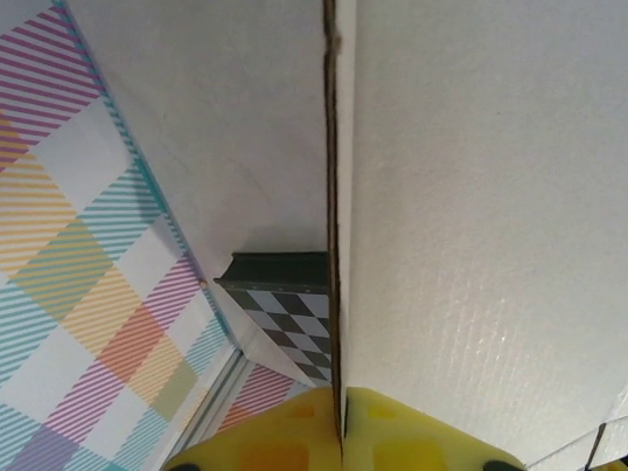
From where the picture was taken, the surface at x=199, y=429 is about 0.84 meters away.
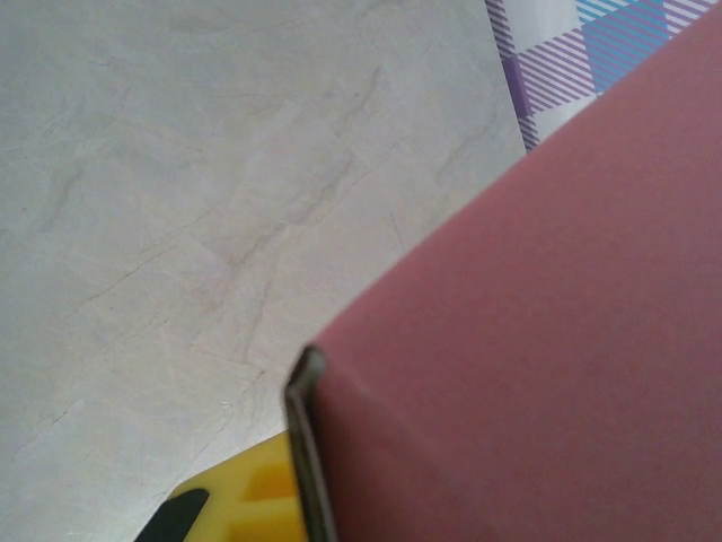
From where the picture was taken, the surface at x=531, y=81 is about 0.64 meters away.
